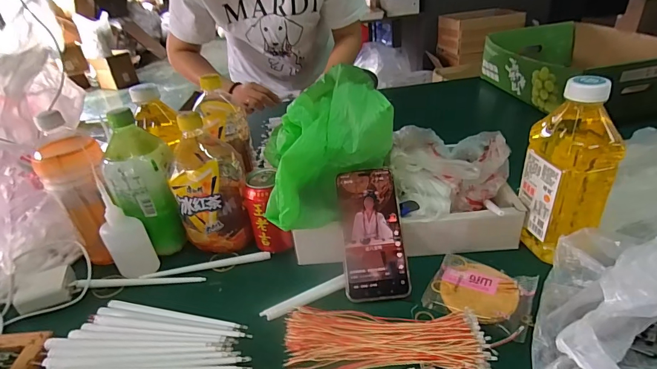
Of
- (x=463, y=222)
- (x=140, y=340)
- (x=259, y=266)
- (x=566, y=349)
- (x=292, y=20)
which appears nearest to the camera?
(x=566, y=349)

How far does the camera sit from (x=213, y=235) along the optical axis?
21.01 inches

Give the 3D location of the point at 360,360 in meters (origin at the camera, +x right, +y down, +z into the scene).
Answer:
(0.033, 0.180, 0.382)

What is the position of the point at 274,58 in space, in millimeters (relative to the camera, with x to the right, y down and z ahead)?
(-163, -383, 1137)

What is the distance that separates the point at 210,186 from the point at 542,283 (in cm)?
42.6

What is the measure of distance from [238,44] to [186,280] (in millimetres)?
871

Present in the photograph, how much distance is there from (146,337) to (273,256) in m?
0.187

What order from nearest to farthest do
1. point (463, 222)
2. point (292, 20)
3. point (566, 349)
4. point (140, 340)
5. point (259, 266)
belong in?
1. point (566, 349)
2. point (140, 340)
3. point (463, 222)
4. point (259, 266)
5. point (292, 20)

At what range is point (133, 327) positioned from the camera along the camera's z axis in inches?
17.68

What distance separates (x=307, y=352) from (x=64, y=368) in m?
0.241

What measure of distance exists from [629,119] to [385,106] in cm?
75.6

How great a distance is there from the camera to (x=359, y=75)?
43.4 cm

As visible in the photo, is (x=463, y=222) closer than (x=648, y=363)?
No

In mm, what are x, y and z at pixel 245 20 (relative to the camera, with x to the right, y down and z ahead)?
(-213, -420, 954)

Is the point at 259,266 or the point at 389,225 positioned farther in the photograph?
the point at 259,266

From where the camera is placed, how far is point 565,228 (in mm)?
437

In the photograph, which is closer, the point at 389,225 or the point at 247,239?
the point at 389,225

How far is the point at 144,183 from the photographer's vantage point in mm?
496

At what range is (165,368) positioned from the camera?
381mm

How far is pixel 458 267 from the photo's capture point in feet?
1.558

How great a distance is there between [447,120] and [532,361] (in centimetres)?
96.9

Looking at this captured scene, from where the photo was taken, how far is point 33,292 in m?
0.507

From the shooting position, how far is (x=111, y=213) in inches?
19.26
